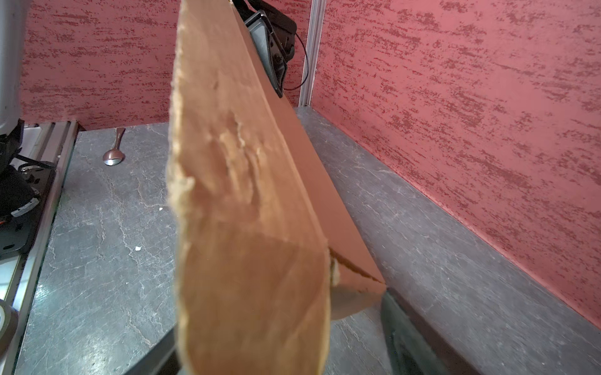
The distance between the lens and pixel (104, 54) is 0.529 m.
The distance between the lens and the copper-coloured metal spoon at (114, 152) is 0.482 m.
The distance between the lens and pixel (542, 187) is 0.367 m.
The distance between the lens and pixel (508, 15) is 0.354 m.
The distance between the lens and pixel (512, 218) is 0.415 m.
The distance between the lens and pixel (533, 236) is 0.394 m.
